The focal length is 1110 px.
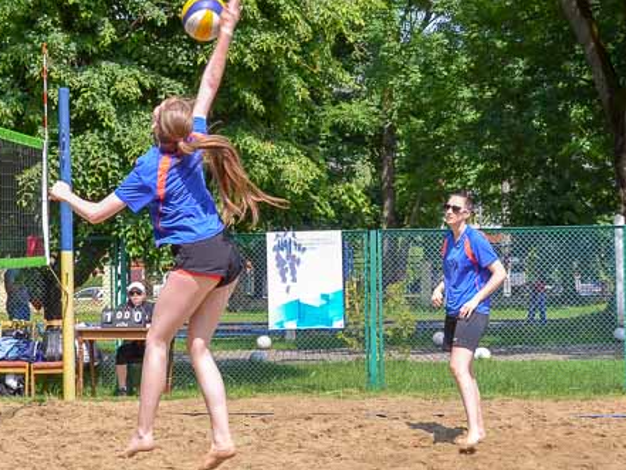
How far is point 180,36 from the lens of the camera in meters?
13.8

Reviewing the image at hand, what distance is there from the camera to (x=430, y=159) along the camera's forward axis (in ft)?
96.1

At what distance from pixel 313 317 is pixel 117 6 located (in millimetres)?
4552

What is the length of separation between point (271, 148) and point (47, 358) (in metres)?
3.68

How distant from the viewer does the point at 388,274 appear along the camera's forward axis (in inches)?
561

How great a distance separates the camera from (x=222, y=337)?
50.1 feet

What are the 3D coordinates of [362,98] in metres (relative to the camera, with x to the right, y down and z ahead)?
(1.39, -3.84, 31.52)

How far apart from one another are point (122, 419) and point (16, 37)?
5376 mm

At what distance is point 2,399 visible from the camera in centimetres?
1210

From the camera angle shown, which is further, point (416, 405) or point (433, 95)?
point (433, 95)

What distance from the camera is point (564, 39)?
81.0 ft

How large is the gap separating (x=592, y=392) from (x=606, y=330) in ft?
7.77

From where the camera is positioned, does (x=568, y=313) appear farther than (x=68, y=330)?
Yes

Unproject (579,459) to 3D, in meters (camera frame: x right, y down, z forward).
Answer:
(1.92, 1.61, 8.07)

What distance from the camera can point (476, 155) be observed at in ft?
85.5

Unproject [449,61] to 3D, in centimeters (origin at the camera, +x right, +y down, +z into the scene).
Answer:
(308, -392, 2545)

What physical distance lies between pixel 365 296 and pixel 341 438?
14.5 ft

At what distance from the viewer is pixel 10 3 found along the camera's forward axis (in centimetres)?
1264

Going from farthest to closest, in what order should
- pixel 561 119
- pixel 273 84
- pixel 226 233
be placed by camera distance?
pixel 561 119, pixel 273 84, pixel 226 233

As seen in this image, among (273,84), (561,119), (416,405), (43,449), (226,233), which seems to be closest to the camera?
(226,233)

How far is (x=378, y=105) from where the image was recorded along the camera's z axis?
102ft

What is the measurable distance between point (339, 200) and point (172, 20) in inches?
460

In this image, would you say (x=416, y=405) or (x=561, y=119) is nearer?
(x=416, y=405)
